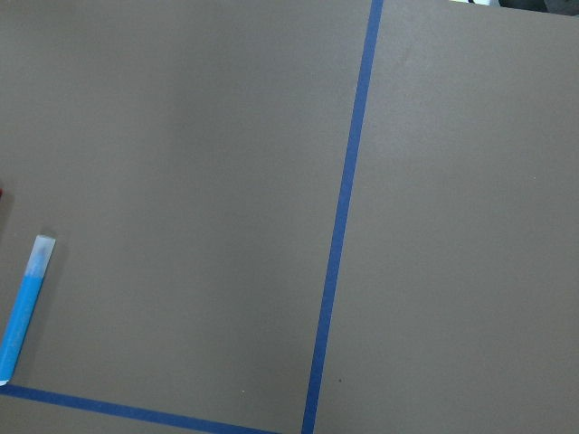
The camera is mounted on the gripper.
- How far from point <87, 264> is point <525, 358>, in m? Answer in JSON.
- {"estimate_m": 0.387}
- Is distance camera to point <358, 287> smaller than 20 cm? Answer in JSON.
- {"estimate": false}
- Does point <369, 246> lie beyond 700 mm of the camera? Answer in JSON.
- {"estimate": false}
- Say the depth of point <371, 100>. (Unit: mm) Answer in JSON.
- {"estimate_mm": 372}
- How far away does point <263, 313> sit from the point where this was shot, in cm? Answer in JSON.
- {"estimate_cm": 36.2}
